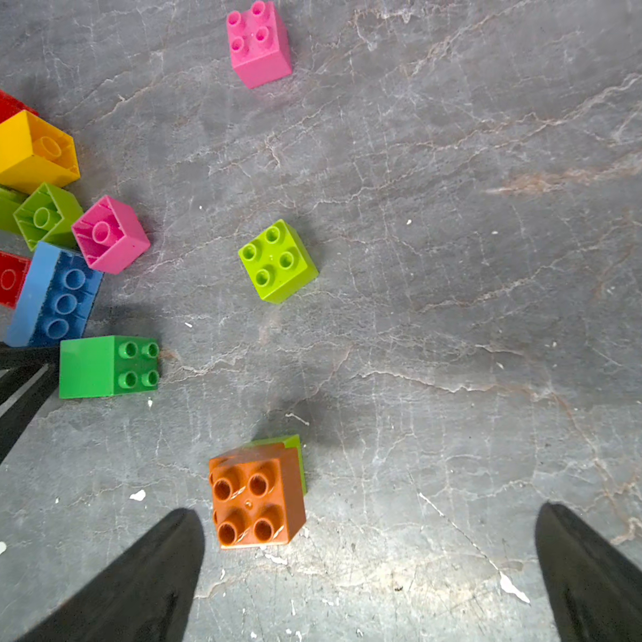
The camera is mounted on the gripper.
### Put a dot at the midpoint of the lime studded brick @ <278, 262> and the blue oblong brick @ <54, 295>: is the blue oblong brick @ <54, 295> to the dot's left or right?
left

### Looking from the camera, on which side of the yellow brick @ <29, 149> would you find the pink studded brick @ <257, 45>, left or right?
right

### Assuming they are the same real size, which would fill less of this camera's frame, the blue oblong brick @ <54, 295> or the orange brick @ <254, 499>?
the blue oblong brick

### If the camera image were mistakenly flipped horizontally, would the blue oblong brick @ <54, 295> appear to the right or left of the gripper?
right

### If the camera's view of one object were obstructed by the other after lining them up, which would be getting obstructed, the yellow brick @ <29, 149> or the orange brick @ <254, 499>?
the yellow brick

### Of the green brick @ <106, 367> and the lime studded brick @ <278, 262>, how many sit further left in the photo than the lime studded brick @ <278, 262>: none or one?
one

